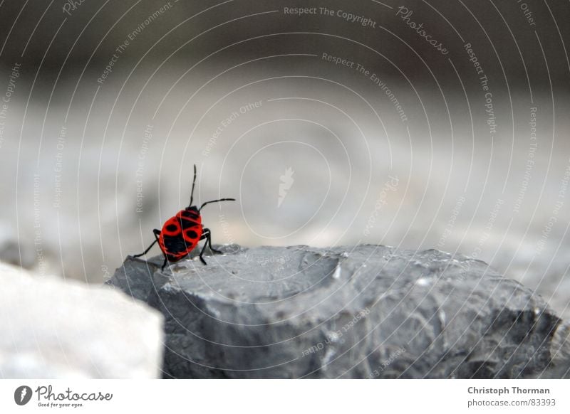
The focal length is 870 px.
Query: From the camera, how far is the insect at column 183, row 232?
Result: 0.138 meters
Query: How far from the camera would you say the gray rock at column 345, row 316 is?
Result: 0.124 meters
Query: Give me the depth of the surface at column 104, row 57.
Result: 0.169 meters
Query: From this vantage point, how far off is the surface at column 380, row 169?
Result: 0.175 meters
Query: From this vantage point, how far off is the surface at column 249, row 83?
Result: 0.171 meters
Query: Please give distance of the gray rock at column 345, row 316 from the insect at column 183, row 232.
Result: 0.031 meters
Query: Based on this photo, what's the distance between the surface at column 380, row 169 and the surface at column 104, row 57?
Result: 0.059 meters
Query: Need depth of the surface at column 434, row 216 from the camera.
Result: 0.171 meters
